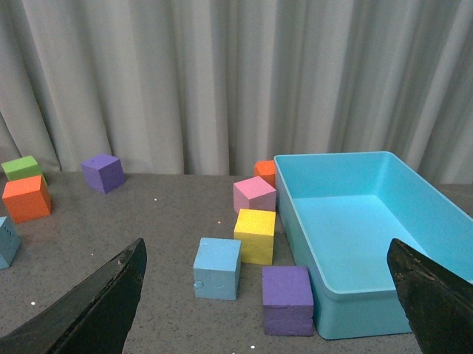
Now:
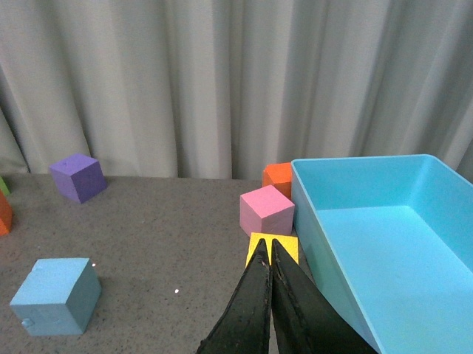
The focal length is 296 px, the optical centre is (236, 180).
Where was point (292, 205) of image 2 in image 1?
[274, 190]
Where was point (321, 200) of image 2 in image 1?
[300, 189]
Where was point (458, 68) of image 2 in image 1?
[413, 83]
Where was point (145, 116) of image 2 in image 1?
[158, 122]
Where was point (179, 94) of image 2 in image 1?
[185, 104]
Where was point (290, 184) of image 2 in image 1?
[274, 175]
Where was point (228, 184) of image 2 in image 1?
[225, 179]
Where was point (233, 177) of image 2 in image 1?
[231, 173]
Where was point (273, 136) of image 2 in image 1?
[263, 139]
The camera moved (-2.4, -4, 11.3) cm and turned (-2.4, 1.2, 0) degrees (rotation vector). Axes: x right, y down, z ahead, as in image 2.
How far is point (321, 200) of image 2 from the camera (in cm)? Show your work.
In image 1: (300, 189)
Lens distortion: small
Without the rotation = (300, 189) rotated by (2.4, -1.2, 0) degrees = (294, 177)
Parallax in x = 294 − 321 = -27 px
Pixels from centre = 294 − 236 = 58 px
Depth = (focal length × move right − pixels from centre × move ahead) ÷ parallax = (296 × (-2.4) − 58 × 11.3) ÷ (-27) = (-710.4 − 655.4) ÷ (-27) = -1365.8 ÷ (-27) = 50.6 cm
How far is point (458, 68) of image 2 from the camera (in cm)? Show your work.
In image 1: (413, 83)
Lens distortion: small
Without the rotation = (413, 83) rotated by (2.4, -1.2, 0) degrees = (407, 70)
Parallax in x = 407 − 458 = -51 px
Pixels from centre = 407 − 236 = 171 px
Depth = (focal length × move right − pixels from centre × move ahead) ÷ parallax = (296 × (-2.4) − 171 × 11.3) ÷ (-51) = (-710.4 − 1932.3) ÷ (-51) = -2642.7 ÷ (-51) = 51.8 cm
